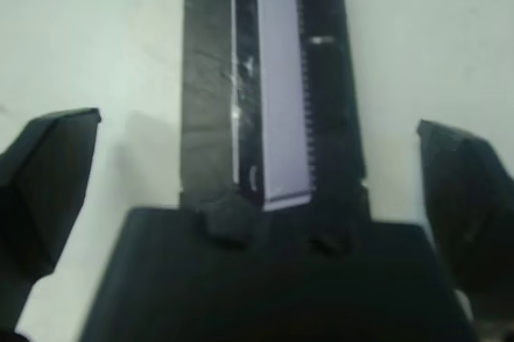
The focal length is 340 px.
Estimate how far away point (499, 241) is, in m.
0.072
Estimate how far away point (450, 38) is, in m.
0.139
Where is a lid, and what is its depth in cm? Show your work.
Position in the image: (265, 109)
Endpoints: (183, 86), (352, 80)
Apparent size = √((352 - 183)² + (86 - 80)²) = 169 px
Physical size ≈ 5.3 cm
Distance from the camera = focal length × physical size / apparent size = 340 × 5.3 / 169 = 10.7 cm
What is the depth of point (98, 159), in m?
0.128
